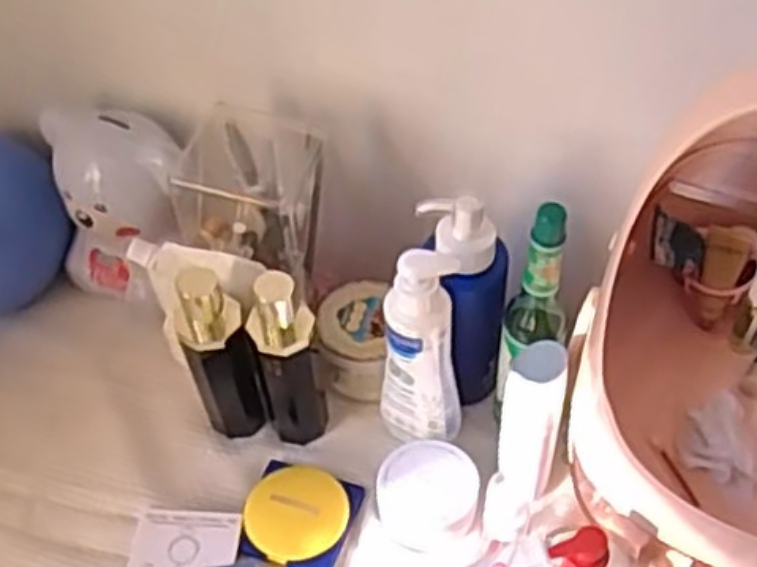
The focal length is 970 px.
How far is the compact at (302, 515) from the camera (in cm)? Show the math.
Edge pixels: (242, 515), (349, 515)
Actual size ≈ 8.3 cm
Size in pixels = 349 - 242 = 107 px
Depth = focal length · actual size / size in pixels = 970 · 8.3 / 107 = 75.2 cm
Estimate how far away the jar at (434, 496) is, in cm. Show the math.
Edge pixels: (427, 440), (427, 553)
Actual size ≈ 8.8 cm
Size in pixels = 553 - 440 = 113 px
Depth = focal length · actual size / size in pixels = 970 · 8.8 / 113 = 75.5 cm
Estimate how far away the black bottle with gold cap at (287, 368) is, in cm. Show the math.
Edge pixels: (272, 269), (299, 445)
Actual size ≈ 13.6 cm
Size in pixels = √((299 - 272)² + (445 - 269)²) = 178 px
Depth = focal length · actual size / size in pixels = 970 · 13.6 / 178 = 74.1 cm
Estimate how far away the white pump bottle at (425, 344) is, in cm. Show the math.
Edge pixels: (421, 248), (420, 440)
Actual size ≈ 14.1 cm
Size in pixels = √((421 - 420)² + (440 - 248)²) = 192 px
Depth = focal length · actual size / size in pixels = 970 · 14.1 / 192 = 71.2 cm
